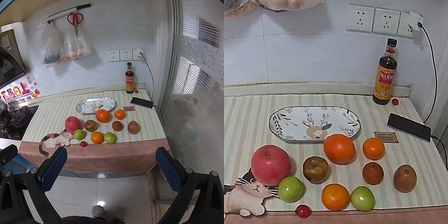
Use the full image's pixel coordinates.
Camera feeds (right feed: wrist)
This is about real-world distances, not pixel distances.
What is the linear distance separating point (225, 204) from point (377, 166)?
15.17 inches

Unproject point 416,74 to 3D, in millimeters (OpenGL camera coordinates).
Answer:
(319, 157, -906)

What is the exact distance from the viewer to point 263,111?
778 millimetres

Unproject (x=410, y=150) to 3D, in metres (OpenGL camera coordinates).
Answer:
(0.236, -0.107, -0.721)

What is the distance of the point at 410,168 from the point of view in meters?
0.586

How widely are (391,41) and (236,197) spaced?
2.147 feet

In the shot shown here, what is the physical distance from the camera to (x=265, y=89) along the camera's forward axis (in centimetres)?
84.3

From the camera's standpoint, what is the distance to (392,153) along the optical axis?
695 mm

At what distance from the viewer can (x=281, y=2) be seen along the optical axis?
0.572 meters

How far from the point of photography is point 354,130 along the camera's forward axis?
28.53 inches

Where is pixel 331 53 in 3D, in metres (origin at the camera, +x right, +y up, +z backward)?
(-0.009, 0.201, -0.809)

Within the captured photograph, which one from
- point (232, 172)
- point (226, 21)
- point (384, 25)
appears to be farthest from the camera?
point (384, 25)

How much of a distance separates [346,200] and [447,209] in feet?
0.966

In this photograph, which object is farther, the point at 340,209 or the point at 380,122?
the point at 380,122

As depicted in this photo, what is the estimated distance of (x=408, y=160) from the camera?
0.686m

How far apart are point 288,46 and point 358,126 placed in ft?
1.131

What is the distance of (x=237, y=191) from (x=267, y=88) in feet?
1.393

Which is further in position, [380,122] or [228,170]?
[380,122]

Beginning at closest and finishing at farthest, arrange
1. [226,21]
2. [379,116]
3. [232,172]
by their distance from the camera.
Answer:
[232,172] < [226,21] < [379,116]

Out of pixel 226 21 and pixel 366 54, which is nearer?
pixel 226 21

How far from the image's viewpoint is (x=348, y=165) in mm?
636

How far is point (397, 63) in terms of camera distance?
86.7 centimetres

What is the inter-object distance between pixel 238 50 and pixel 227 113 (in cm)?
22.2
